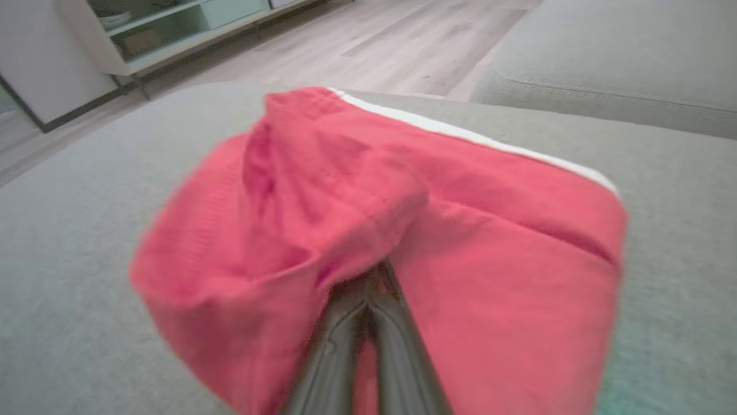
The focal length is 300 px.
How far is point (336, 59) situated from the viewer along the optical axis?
64.44 inches

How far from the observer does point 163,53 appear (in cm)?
164.0

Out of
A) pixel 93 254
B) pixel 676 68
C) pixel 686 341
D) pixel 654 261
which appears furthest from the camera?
pixel 676 68

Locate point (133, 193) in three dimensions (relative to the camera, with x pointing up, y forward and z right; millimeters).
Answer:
(11, 236, -190)

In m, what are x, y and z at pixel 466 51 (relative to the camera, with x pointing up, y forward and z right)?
(0.722, 1.447, 0.458)

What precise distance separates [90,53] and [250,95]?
1889mm

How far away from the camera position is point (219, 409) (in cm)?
10.7

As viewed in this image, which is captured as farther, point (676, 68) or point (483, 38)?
point (483, 38)

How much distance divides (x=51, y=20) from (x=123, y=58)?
353 mm

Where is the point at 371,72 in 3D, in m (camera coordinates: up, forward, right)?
(0.618, 1.424, 0.015)

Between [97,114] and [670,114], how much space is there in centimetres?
225.9

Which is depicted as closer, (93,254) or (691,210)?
(691,210)

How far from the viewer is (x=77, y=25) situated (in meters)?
1.440

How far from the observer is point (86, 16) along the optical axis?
1.369m

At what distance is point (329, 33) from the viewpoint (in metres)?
2.061

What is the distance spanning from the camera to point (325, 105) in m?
0.162

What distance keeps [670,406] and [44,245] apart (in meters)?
0.367

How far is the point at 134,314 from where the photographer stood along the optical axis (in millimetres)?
149

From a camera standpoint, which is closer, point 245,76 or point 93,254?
point 93,254

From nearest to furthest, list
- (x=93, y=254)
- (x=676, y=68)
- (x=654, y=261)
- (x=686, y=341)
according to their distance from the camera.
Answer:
(x=686, y=341) < (x=654, y=261) < (x=93, y=254) < (x=676, y=68)

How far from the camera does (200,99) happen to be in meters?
0.394

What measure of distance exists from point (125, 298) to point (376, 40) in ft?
6.321

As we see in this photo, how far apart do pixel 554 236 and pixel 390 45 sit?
5.895 ft
